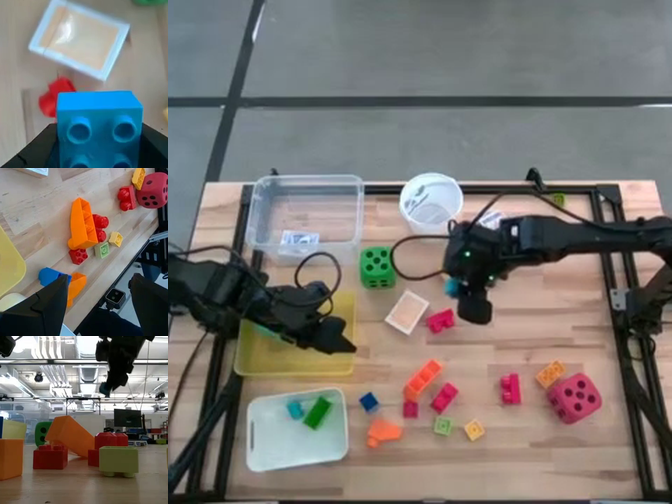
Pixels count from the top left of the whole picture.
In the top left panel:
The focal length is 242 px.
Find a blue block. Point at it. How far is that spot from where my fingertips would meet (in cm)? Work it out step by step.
Where the fingertips would meet: pixel (101, 136), depth ≈ 10.9 cm
Blue block: pixel (99, 136), depth ≈ 8.8 cm
Forward = object depth - fingertip depth = 8.8 - 10.9 = -2.1 cm
Right of the fingertips ≈ -0.2 cm
Down from the fingertips ≈ -0.4 cm
Total distance = √(forward² + right² + down²) = √((-2.1)² + (-0.2)² + (-0.4)²) = 2.1 cm
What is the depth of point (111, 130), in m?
0.09
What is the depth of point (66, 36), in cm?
25.6
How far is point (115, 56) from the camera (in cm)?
25.1
